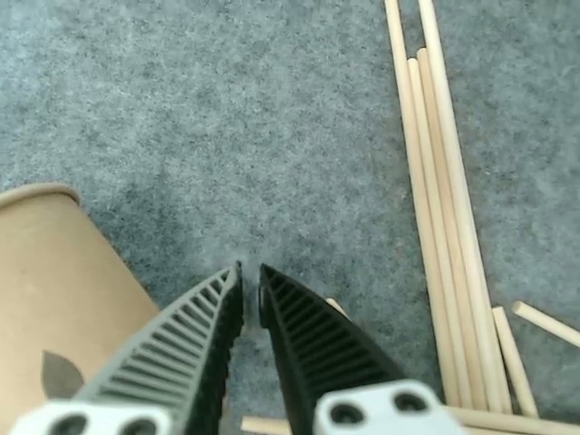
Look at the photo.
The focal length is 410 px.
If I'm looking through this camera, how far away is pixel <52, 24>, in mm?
181 mm
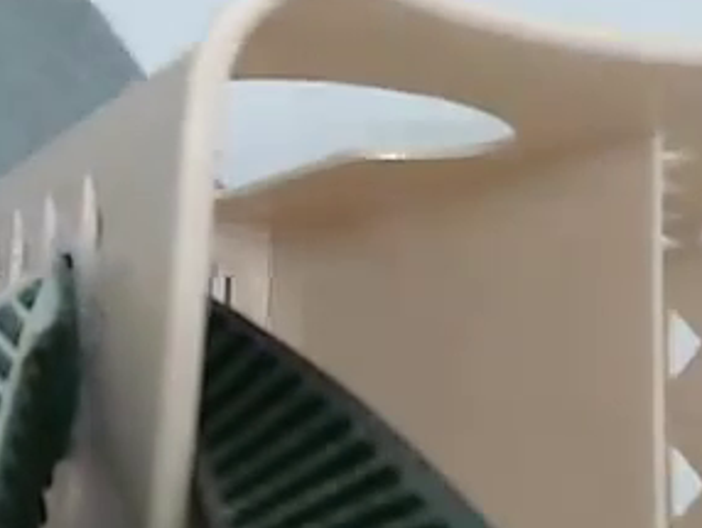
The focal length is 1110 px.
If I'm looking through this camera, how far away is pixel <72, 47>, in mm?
466 mm
